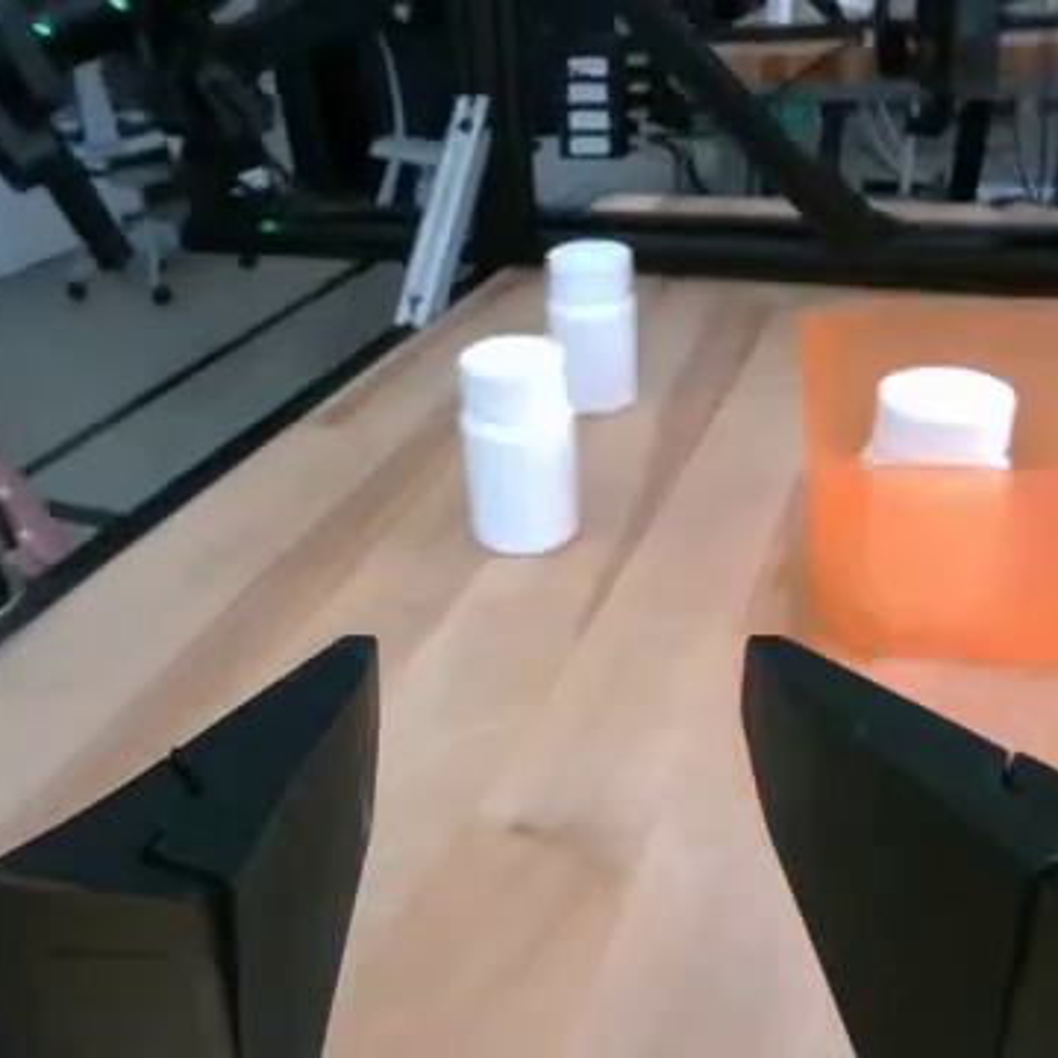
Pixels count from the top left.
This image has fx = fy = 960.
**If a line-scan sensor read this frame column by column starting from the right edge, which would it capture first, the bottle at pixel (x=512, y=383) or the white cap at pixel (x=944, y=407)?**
the white cap

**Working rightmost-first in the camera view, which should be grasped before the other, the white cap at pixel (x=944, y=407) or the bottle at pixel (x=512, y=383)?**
the white cap

